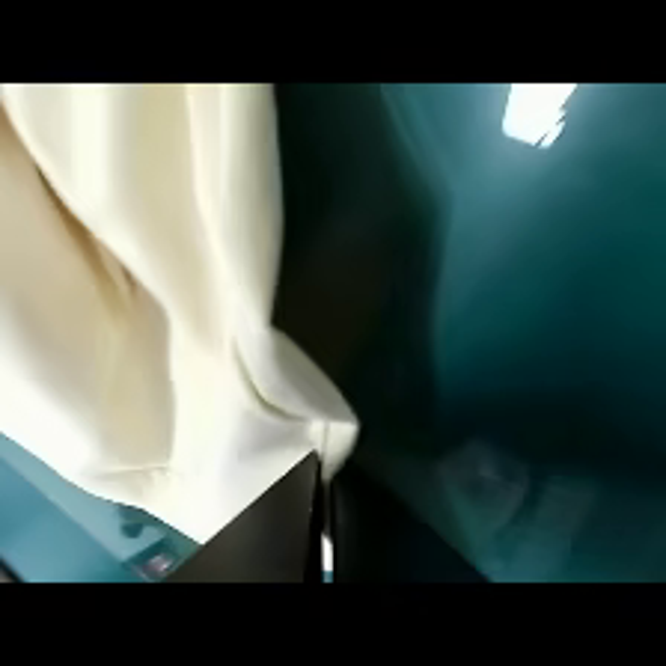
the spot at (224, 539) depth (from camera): 118 mm
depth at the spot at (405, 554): 112 mm
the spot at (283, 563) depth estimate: 112 mm
